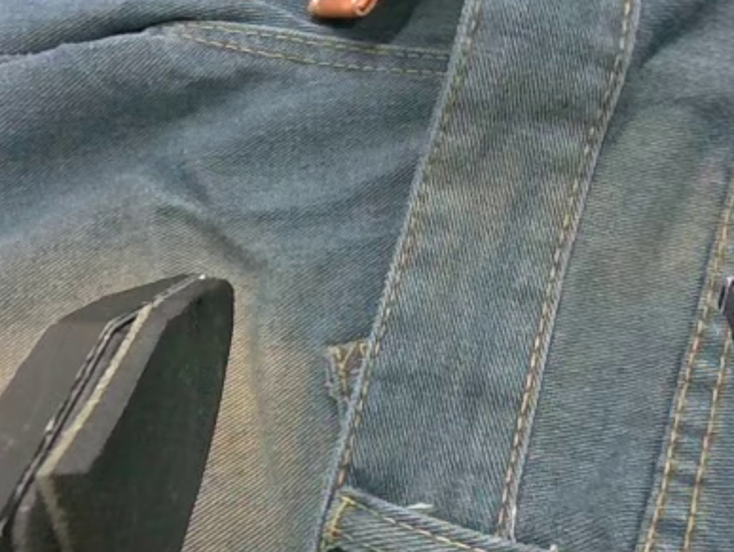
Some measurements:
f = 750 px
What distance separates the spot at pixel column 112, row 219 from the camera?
7.5 in

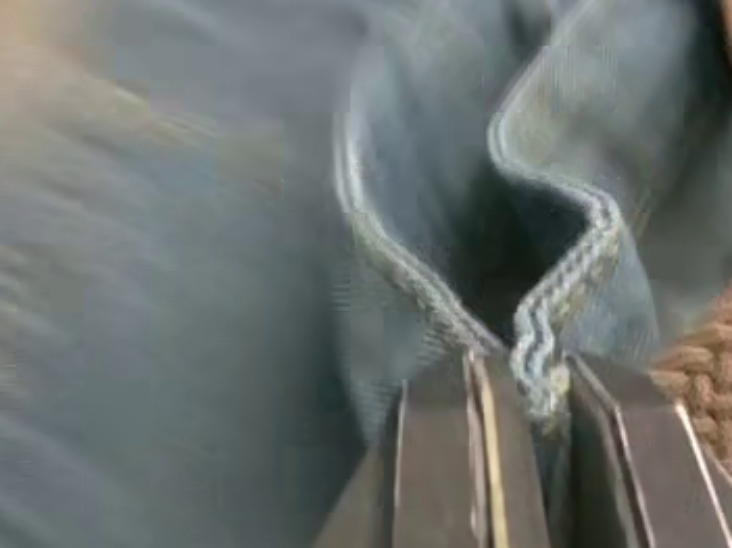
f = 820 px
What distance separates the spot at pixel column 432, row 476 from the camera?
2.6 in

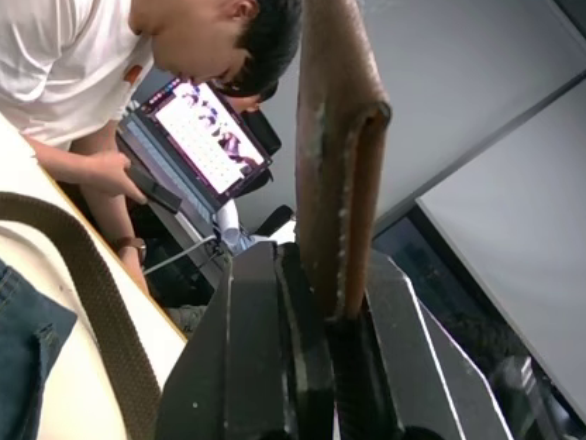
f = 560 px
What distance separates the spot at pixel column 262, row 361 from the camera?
2.4 in

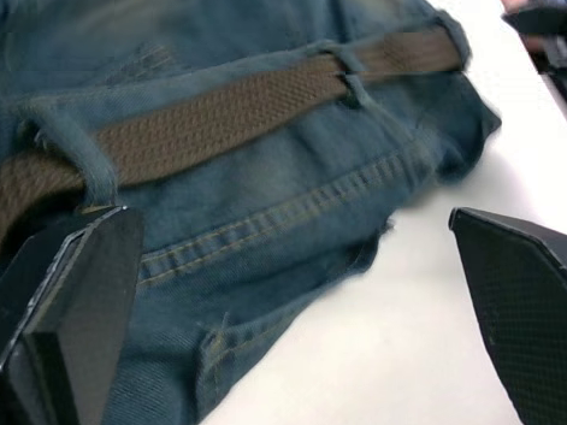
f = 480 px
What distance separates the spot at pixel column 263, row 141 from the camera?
8.0 in

